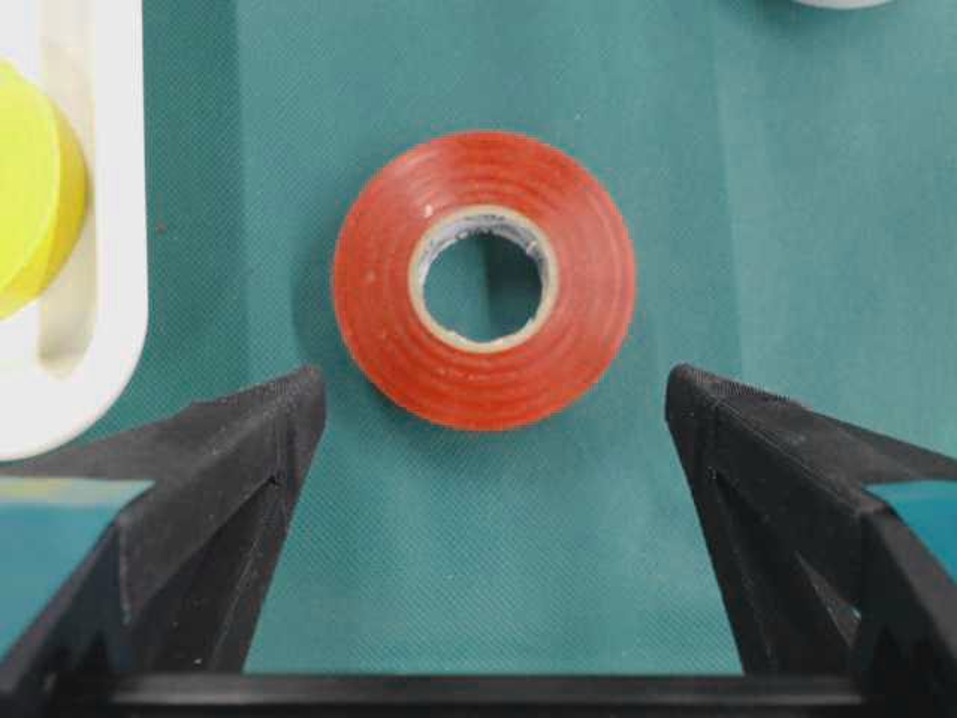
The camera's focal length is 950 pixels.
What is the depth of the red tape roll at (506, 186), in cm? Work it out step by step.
Physical size ≈ 7.4 cm
Edges: (334, 281), (636, 281)
Size in the image = 636 − 334 = 302 px
Depth = focal length × physical size ÷ size in the image = 950 × 7.4 ÷ 302 = 23.3 cm
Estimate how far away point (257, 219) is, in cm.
25.2
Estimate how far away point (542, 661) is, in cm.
23.7
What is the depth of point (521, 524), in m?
0.241
